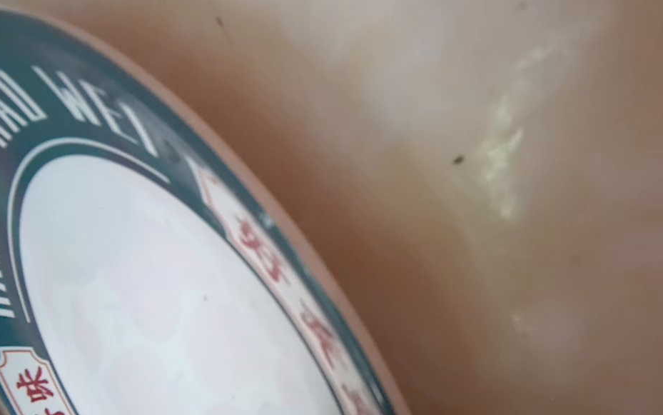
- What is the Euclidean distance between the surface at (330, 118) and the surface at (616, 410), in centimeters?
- Just about 5.7 cm.
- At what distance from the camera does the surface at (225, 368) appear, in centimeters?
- Depth: 10.4 cm.
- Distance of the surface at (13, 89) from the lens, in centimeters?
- The surface at (13, 89) sits about 10.0 cm away.
